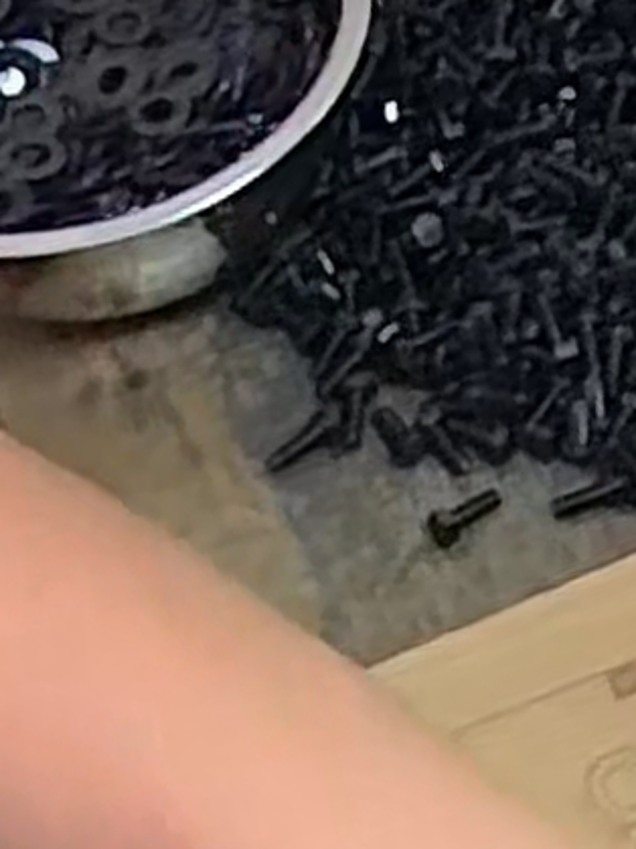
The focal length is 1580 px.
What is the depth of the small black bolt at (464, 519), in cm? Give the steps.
Edges: (430, 539), (494, 486)
True size ≈ 2.2 cm
Apparent size = √((494 − 430)² + (539 − 486)²) = 83 px
Distance = focal length × true size ÷ apparent size = 1580 × 2.2 ÷ 83 = 41.9 cm
